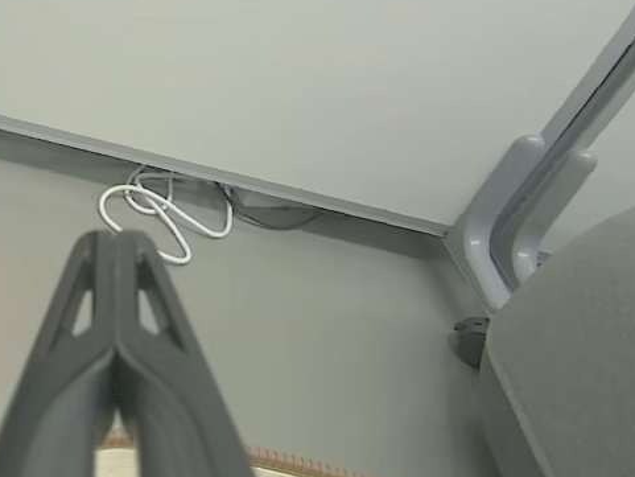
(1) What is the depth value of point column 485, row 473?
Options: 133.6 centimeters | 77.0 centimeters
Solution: 77.0 centimeters
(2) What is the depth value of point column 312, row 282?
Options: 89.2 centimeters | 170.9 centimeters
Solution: 89.2 centimeters
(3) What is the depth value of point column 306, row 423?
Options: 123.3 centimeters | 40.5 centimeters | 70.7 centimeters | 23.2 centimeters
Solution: 70.7 centimeters
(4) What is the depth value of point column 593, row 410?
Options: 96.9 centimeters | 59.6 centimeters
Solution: 59.6 centimeters
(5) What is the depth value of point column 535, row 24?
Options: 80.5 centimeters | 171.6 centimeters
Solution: 80.5 centimeters
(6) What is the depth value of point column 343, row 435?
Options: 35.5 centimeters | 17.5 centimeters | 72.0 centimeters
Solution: 72.0 centimeters
